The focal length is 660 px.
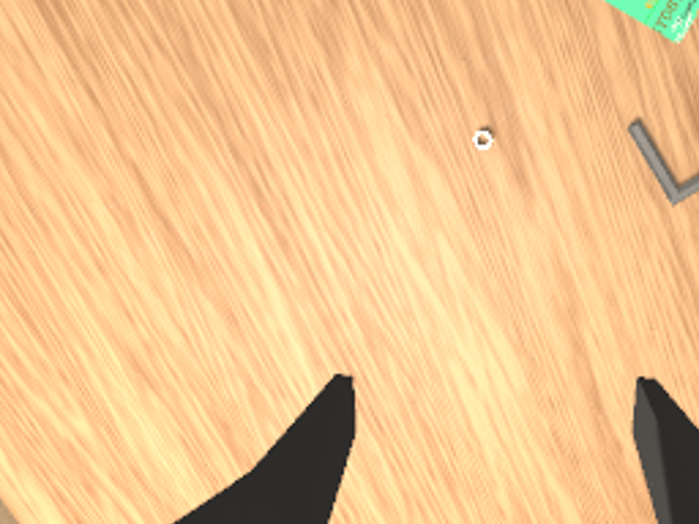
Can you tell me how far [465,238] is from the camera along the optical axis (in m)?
0.400

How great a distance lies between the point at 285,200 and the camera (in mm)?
417

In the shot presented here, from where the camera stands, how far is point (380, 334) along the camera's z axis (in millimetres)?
436

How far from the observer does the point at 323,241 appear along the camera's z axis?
421 mm

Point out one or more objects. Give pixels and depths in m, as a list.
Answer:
- hex key [662,170]: 0.351 m
